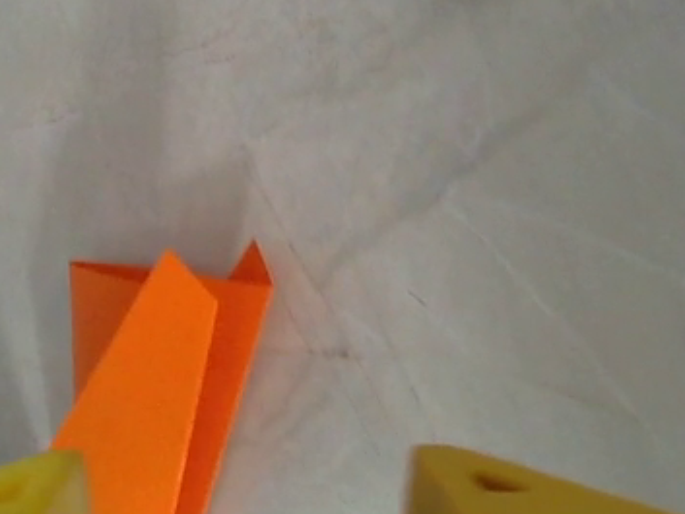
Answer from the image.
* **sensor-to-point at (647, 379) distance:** 14.6cm
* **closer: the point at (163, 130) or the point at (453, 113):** the point at (453, 113)
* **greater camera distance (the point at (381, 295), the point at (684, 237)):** the point at (381, 295)
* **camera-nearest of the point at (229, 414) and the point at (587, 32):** the point at (587, 32)
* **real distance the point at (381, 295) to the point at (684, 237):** 6.1cm
